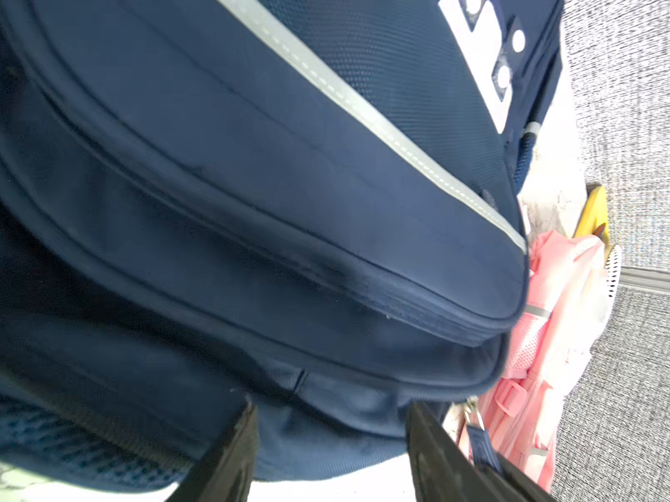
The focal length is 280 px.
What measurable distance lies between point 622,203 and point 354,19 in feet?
2.512

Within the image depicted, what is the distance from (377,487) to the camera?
0.913 ft

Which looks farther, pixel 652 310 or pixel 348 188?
pixel 652 310

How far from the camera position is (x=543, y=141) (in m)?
0.398

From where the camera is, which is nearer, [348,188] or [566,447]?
[348,188]

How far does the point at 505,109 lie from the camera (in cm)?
20.9

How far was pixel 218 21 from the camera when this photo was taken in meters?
0.069

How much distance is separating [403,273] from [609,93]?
586 millimetres

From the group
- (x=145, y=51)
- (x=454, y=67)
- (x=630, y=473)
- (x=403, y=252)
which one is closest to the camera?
(x=145, y=51)

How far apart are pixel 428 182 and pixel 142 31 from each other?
10.1 centimetres

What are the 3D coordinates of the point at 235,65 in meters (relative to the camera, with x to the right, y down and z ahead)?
(-0.026, -0.045, 0.072)

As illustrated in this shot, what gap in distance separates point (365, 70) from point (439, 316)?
9.6cm

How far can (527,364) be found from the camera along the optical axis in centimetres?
33.4

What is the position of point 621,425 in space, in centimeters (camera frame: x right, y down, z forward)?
(61.4, 35.1, 62.6)

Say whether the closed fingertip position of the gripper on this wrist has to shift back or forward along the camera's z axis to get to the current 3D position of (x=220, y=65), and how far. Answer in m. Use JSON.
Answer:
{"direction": "back", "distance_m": 0.025}

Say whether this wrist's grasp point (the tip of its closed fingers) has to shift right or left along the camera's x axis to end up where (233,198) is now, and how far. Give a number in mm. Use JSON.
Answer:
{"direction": "left", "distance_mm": 23}

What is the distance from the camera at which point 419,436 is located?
0.081 metres

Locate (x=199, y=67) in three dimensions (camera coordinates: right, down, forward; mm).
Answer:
(-33, -42, 68)

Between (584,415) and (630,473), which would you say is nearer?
(630,473)

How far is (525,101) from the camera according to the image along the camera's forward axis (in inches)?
10.28

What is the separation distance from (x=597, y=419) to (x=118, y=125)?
3.098ft

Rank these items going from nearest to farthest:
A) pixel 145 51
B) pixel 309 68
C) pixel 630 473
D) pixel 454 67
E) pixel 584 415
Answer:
pixel 145 51, pixel 309 68, pixel 454 67, pixel 630 473, pixel 584 415

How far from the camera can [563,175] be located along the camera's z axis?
0.473m

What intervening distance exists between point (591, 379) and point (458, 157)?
831 mm

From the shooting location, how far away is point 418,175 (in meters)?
0.114

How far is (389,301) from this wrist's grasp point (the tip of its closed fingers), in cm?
4.3

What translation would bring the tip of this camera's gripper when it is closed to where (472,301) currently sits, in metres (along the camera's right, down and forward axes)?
(0.066, -0.029, 0.036)
